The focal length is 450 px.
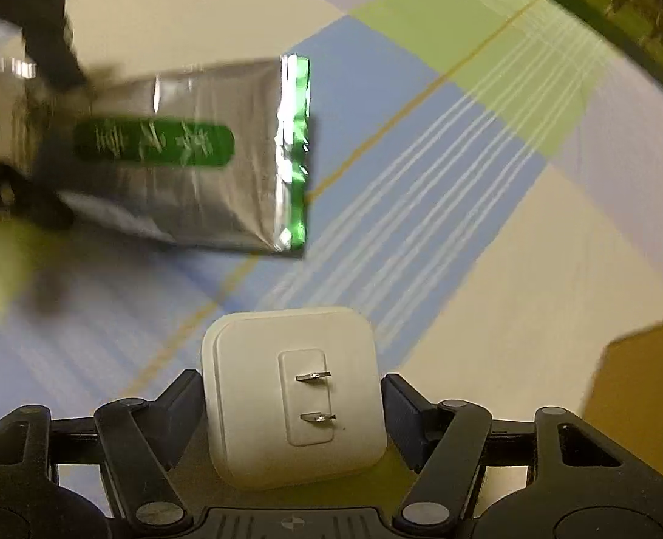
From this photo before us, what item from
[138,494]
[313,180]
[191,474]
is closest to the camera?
[138,494]

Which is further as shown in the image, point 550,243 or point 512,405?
point 550,243

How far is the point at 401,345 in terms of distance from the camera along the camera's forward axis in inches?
7.14

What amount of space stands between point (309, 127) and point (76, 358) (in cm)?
14.5

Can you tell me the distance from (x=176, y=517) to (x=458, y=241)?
0.173 m

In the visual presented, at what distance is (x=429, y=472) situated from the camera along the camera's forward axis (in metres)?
0.070

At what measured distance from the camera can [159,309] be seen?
169 millimetres

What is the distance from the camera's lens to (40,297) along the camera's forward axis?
16.0 cm

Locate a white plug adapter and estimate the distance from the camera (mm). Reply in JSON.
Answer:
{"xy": [293, 395], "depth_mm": 124}

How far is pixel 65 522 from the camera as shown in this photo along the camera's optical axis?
4.8 cm

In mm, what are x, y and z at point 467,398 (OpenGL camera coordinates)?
(58, -53, -179)

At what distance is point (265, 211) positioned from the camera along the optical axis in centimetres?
17.5

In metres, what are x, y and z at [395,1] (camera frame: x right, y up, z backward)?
(0.043, 0.167, -0.249)

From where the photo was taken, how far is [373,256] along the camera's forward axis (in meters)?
0.191

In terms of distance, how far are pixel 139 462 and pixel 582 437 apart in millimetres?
84

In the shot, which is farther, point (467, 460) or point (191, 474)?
point (191, 474)

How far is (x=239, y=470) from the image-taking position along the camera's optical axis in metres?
0.115

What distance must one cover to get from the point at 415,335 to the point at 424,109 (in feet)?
0.383
